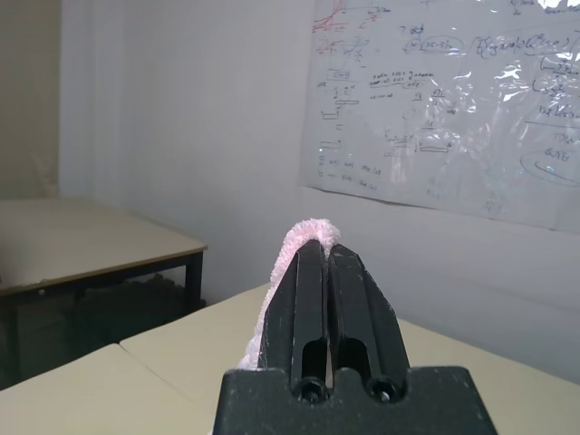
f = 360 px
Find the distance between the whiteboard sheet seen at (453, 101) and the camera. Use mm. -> It's 1142 millimetres away.
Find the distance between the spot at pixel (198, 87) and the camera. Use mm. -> It's 1764 millimetres away.
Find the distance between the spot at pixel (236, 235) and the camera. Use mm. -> It's 1747 millimetres away.
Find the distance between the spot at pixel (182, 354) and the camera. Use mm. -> It's 735 millimetres away.
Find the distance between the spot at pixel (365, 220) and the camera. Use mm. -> It's 1356 millimetres away.
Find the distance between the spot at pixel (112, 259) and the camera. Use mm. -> It's 1185 millimetres away.
